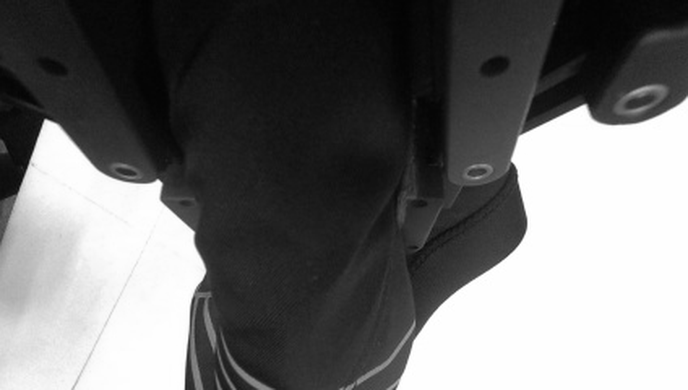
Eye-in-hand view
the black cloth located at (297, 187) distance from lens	7.3 cm
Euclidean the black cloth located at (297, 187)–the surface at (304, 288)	2.5 cm
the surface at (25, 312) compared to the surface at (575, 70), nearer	the surface at (575, 70)
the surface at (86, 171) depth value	27.3 cm
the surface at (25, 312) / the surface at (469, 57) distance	41.7 cm
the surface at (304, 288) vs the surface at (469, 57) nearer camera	the surface at (469, 57)
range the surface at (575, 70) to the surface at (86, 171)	32.0 cm
